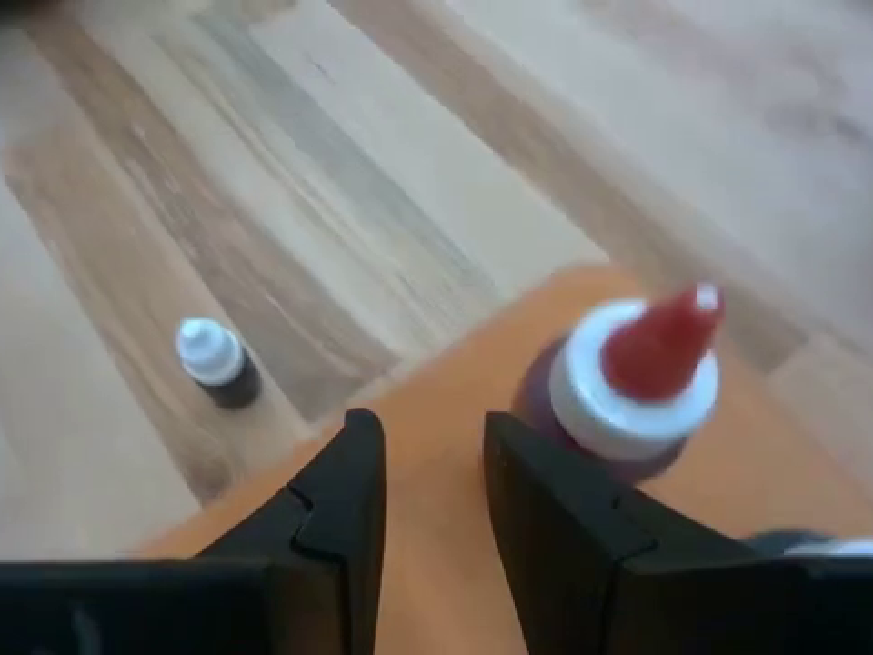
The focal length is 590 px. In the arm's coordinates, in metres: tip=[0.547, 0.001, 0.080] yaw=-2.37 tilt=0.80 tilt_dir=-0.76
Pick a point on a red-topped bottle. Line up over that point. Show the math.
Red-topped bottle: pixel (635, 379)
Spot straight below the gripper: (422, 508)
Gap right in the image ≈ 0.034 m
Gap up in the image ≈ 0.006 m
Image right, in the arm's axes = (cos(yaw), sin(yaw)) = (cos(-2.37), sin(-2.37)) = (-0.717, -0.697)
Image up, in the arm's axes = (-sin(yaw), cos(yaw)) = (0.697, -0.717)
Move = gap right × image right + gap up × image up = 0.034 × (-0.717, -0.697) + 0.006 × (0.697, -0.717) = (-0.020, -0.028) m
New position = tip + move = (0.547, 0.001) + (-0.020, -0.028) = (0.527, -0.027) m
Distance to move = √((-0.020)² + (-0.028)²) = 0.034 m
Lined up before the move (within 0.02 m)? 0.034 ≥ 0.02, so no
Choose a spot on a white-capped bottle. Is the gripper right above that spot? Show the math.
White-capped bottle: pixel (213, 361)
Spot straight below the gripper: (422, 508)
Gap right in the image ≈ -0.061 m
Gap up in the image ≈ 0.037 m
Image right, in the arm's axes = (cos(yaw), sin(yaw)) = (cos(-2.37), sin(-2.37)) = (-0.717, -0.697)
Image up, in the arm's axes = (-sin(yaw), cos(yaw)) = (0.697, -0.717)
Move = gap right × image right + gap up × image up = -0.061 × (-0.717, -0.697) + 0.037 × (0.697, -0.717) = (0.070, 0.016) m
New position = tip + move = (0.547, 0.001) + (0.070, 0.016) = (0.617, 0.017) m
Distance to move = √(0.070² + 0.016²) = 0.072 m
Lined up (within 0.02 m)? 0.072 ≥ 0.02, so no
